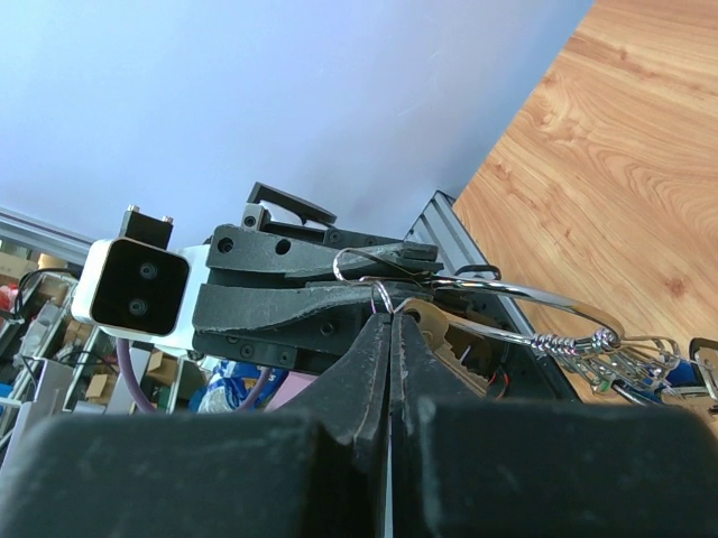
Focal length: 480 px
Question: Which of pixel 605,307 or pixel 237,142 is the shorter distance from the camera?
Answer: Pixel 605,307.

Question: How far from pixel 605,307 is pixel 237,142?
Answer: 0.488 m.

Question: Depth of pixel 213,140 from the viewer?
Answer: 0.640 m.

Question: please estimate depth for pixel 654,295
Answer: 0.357 m.

